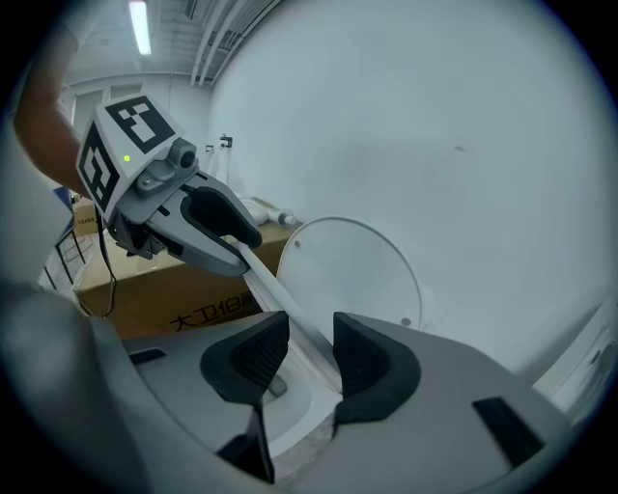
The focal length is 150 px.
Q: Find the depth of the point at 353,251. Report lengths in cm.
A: approximately 25.4 centimetres
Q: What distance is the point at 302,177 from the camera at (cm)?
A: approximately 60.4 centimetres
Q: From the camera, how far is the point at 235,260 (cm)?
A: approximately 12.2 centimetres
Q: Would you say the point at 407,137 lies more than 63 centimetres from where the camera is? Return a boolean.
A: false
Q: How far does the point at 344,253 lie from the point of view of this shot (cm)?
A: approximately 26.8 centimetres
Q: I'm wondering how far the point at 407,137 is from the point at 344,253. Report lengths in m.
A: approximately 0.368 metres
